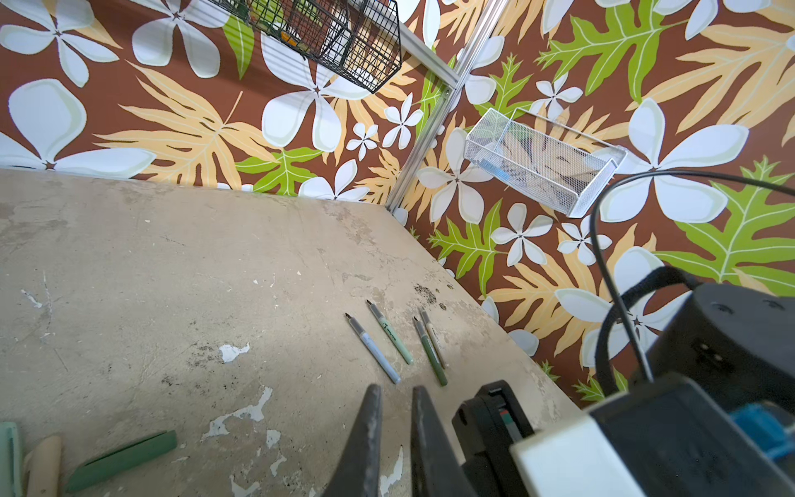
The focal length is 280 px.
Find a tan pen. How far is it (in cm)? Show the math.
Pixel: (426, 319)
Edges: (422, 308), (445, 368)
Apparent size = √((445 − 422)² + (368 − 308)²) = 64 px
Physical size ≈ 11.3 cm
Distance = focal length × physical size / apparent size = 280 × 11.3 / 64 = 49.4 cm
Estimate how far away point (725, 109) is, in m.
0.47
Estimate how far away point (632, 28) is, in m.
0.54
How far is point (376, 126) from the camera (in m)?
0.71
